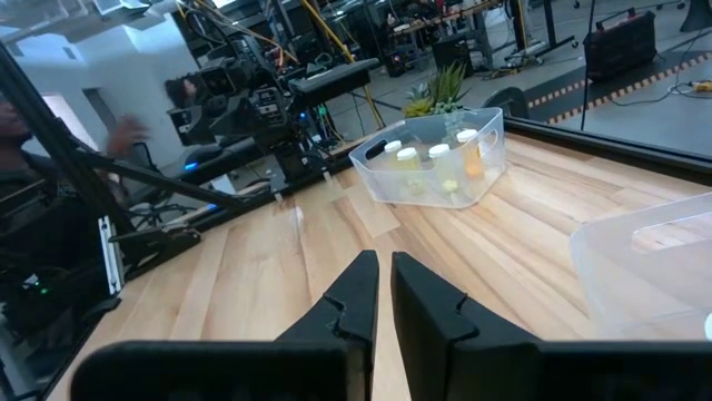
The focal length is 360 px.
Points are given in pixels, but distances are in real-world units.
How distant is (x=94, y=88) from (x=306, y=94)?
376.1 centimetres

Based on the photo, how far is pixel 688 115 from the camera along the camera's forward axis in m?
2.00

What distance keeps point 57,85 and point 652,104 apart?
5139mm

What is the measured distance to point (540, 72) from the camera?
3.74m

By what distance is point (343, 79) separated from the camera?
48.57 inches

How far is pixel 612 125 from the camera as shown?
2.21m

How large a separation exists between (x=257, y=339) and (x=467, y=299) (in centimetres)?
34.6

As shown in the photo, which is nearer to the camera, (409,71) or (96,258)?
(96,258)

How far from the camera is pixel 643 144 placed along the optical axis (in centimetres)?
40.1

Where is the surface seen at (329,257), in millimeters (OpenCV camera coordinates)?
(-32, 69, 465)

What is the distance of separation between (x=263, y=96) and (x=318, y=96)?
666mm

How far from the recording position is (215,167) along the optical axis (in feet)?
3.59

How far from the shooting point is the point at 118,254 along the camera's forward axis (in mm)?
667

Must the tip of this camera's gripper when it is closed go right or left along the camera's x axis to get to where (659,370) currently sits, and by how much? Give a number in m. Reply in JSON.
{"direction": "right", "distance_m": 0.019}

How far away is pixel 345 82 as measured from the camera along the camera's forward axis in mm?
1241

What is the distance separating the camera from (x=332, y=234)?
520 millimetres

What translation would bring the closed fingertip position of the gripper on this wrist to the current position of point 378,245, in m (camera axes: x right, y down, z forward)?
(0.020, 0.033, 0.337)

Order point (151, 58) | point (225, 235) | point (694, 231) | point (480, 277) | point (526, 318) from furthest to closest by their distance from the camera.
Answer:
1. point (151, 58)
2. point (225, 235)
3. point (480, 277)
4. point (526, 318)
5. point (694, 231)

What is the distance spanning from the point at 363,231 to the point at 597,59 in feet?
11.16

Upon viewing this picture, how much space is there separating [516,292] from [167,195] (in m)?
0.74

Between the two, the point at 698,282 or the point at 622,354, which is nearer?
the point at 622,354

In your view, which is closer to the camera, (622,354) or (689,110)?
(622,354)

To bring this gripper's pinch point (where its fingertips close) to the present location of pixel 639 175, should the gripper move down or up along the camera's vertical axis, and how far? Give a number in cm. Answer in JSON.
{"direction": "up", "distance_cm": 4.9}

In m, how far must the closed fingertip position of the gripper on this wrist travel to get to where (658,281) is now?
0.22

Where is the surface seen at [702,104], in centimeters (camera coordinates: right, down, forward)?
(199.3, -57.1, 205.0)

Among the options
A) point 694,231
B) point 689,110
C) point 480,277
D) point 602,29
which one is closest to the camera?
point 694,231

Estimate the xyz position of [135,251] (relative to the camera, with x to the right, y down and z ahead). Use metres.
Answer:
(-0.418, 0.090, 0.683)
